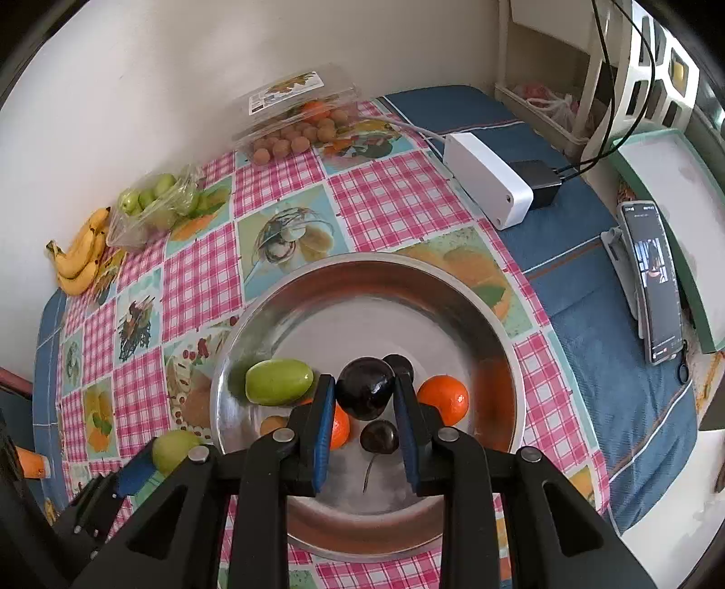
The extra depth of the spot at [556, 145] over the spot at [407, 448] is 22 centimetres.
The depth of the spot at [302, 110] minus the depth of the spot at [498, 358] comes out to 9 centimetres.
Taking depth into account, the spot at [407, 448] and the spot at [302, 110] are 35 centimetres apart.
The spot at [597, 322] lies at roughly 19 centimetres from the camera.
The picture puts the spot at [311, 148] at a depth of 34 centimetres.
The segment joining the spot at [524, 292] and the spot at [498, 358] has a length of 8 centimetres.
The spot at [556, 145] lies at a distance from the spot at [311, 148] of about 39 centimetres.
